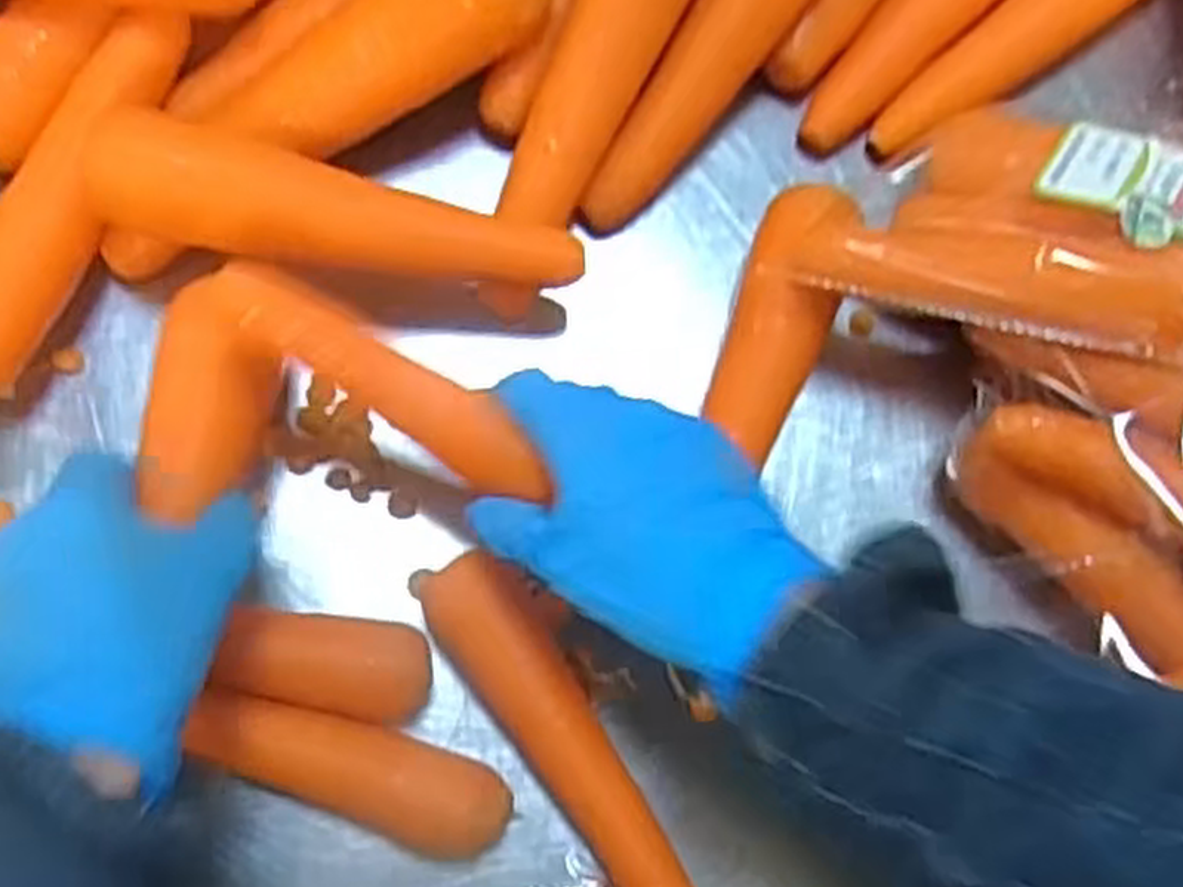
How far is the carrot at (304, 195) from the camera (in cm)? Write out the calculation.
Edge pixels: (84, 159), (581, 276)
True size ≈ 19.1 cm
Size in the image = √((581 − 84)² + (276 − 159)²) = 511 px
Focal length ≈ 1180 px
Depth = focal length × true size / size in the image = 1180 × 19.1 / 511 = 44.1 cm
